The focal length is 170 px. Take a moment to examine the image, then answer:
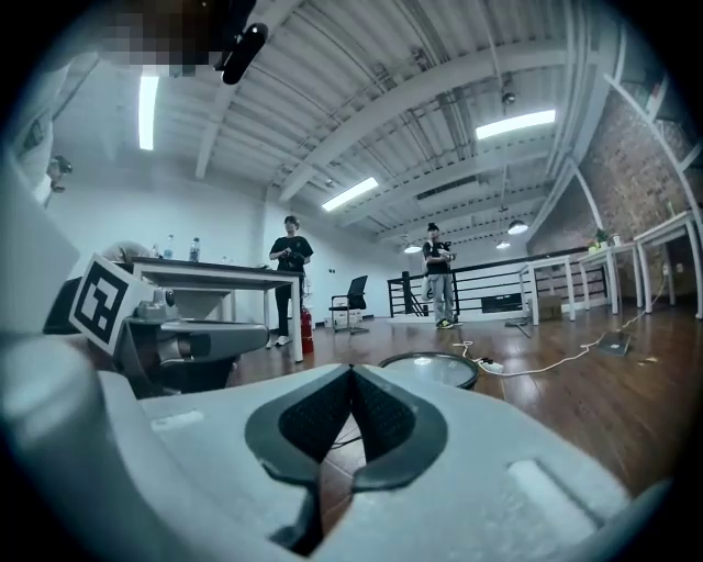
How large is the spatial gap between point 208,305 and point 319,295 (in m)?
2.198

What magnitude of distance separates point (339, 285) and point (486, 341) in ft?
11.135

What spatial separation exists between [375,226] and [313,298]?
314.0 centimetres

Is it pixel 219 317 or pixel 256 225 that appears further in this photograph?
pixel 256 225

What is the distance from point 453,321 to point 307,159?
348.6cm

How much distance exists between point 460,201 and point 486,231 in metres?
1.956

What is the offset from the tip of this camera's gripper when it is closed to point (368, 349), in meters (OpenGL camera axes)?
(0.149, -0.629, -1.468)

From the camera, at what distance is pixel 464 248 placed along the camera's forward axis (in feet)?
18.091

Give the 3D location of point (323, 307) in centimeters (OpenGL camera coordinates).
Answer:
(-70.7, -61.3, -373.4)

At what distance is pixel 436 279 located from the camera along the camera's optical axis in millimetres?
2298

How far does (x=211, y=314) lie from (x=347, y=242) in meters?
3.623

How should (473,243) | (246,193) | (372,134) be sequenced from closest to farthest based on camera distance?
(372,134), (246,193), (473,243)

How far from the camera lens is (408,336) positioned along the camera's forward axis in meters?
2.022

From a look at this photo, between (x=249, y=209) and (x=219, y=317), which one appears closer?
(x=219, y=317)

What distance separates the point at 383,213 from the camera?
4457 millimetres

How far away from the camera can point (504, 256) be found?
4591 millimetres

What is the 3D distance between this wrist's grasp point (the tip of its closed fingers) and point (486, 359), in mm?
1124

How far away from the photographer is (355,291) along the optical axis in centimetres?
286.2

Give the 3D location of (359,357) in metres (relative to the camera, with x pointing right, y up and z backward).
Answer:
(0.047, -0.651, -1.340)

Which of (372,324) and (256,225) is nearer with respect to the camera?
(256,225)

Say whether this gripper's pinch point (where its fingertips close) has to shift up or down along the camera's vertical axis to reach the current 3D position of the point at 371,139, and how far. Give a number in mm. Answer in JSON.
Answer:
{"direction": "up", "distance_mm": 2291}

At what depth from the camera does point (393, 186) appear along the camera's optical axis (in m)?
3.316

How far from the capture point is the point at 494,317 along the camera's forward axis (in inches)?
90.98

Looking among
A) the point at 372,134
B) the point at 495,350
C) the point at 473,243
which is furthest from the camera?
the point at 473,243

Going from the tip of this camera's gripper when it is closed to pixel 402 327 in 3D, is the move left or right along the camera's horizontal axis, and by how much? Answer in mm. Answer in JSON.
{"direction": "right", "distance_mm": 853}

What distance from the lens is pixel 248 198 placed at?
2660mm

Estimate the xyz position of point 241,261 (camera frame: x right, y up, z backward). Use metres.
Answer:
(-1.954, 0.337, -2.526)
